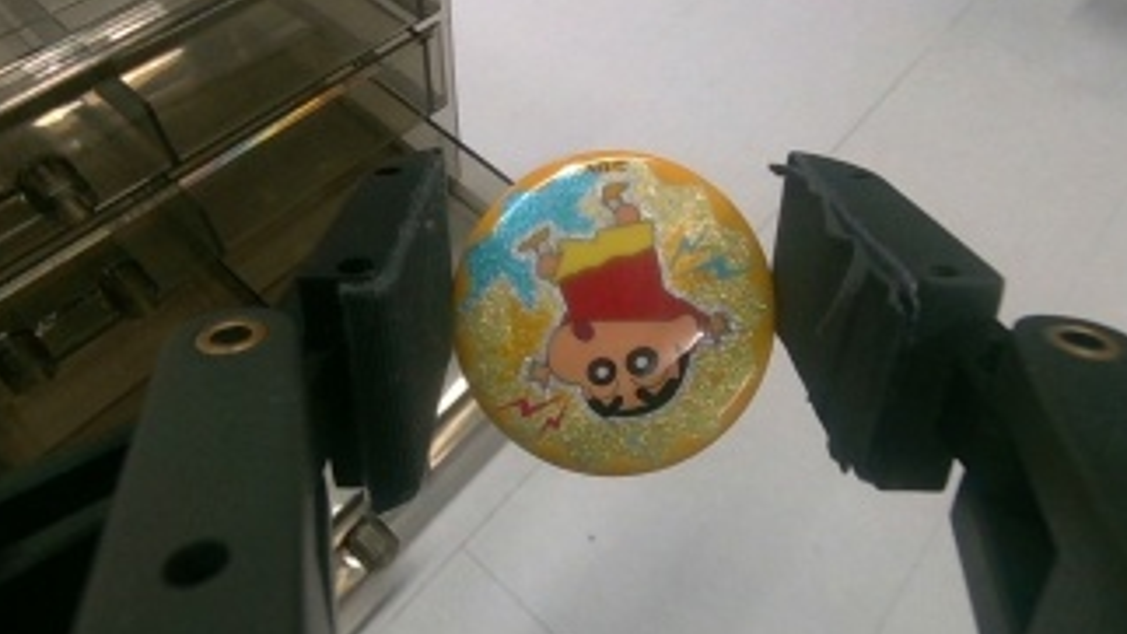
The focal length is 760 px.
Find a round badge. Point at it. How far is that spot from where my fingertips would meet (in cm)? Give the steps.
Where the fingertips would meet: at (597, 251), depth ≈ 10.8 cm
Round badge: at (610, 274), depth ≈ 9.4 cm
Forward = object depth - fingertip depth = 9.4 - 10.8 = -1.4 cm
Right of the fingertips ≈ 0.1 cm
Down from the fingertips ≈ 0.4 cm
Total distance = √(forward² + right² + down²) = √((-1.4)² + 0.1² + 0.4²) = 1.5 cm
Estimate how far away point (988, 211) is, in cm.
27.1
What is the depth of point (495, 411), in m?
0.10
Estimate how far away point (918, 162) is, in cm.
28.1
